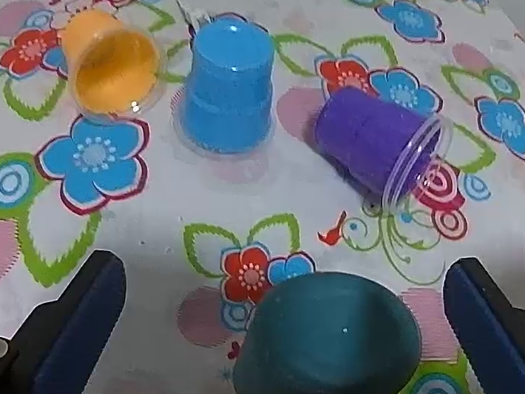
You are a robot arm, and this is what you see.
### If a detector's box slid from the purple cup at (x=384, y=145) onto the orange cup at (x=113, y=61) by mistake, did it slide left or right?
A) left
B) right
A

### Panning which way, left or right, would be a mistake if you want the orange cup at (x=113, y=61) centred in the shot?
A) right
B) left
A

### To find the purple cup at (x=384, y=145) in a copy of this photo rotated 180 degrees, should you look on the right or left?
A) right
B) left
B

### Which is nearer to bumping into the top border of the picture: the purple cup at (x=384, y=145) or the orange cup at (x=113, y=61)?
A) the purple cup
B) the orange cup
B

